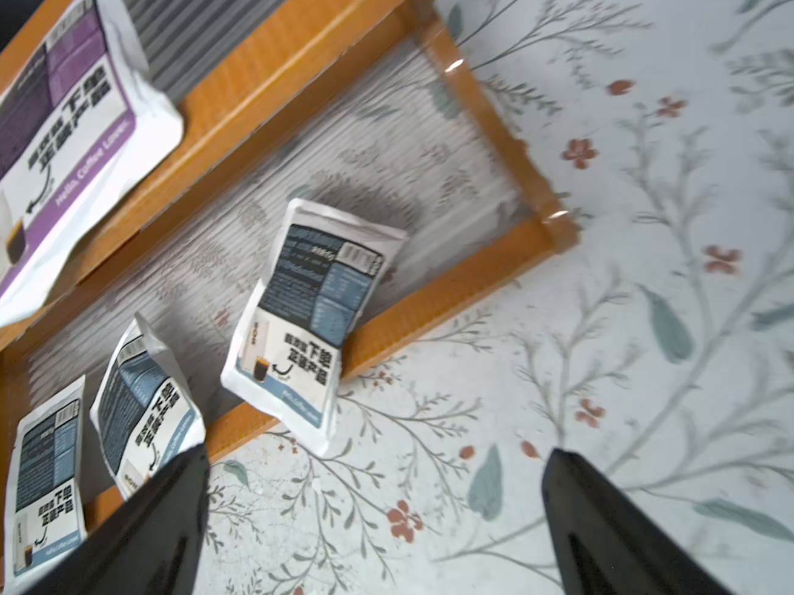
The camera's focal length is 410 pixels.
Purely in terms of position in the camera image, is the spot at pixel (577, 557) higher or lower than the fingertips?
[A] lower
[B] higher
A
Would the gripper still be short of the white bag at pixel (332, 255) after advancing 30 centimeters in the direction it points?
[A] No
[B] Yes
A
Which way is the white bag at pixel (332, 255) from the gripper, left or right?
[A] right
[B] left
B
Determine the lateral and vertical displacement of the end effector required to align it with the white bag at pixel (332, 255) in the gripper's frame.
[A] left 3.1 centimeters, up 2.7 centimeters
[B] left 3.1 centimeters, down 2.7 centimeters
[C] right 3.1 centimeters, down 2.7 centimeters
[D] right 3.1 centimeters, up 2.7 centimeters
B
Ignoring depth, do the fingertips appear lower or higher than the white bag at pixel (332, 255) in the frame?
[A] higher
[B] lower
B
